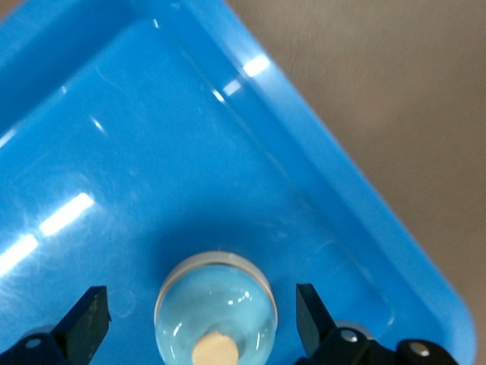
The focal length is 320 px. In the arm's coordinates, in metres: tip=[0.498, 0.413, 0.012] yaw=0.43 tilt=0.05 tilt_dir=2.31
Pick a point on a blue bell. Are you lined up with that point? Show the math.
Blue bell: at (216, 321)
Going straight down, the gripper lands at: (202, 290)
Error right in the picture ≈ 0.007 m
Error up in the picture ≈ -0.003 m
Picture right, in the arm's axes = (cos(yaw), sin(yaw)) = (cos(0.43), sin(0.43)) = (0.909, 0.417)
Picture up, in the arm's axes = (-sin(yaw), cos(yaw)) = (-0.417, 0.909)
Move = error right · picture right + error up · picture up = 0.007 · (0.909, 0.417) + (-0.003) · (-0.417, 0.909) = (0.008, 0.000) m
Target = tip + move = (0.498, 0.413) + (0.008, 0.000) = (0.506, 0.413) m
Length of the move = √(0.008² + 0.000²) = 0.008 m
Lined up (within 0.02 m)? 0.008 < 0.02, so yes
